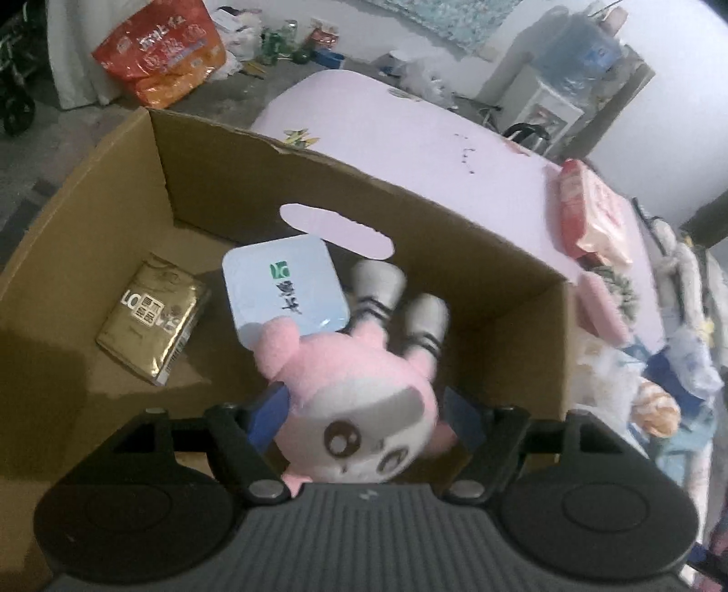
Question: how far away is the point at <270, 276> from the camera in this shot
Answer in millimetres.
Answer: Depth: 175 millimetres.

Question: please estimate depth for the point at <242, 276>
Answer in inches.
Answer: It's 6.7 inches away.

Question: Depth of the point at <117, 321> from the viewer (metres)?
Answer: Approximately 0.176 metres.

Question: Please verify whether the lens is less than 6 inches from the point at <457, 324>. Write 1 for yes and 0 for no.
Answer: 0

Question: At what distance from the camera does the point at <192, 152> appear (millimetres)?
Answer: That's 175 millimetres.

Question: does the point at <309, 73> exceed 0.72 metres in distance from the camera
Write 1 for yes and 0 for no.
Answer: 1

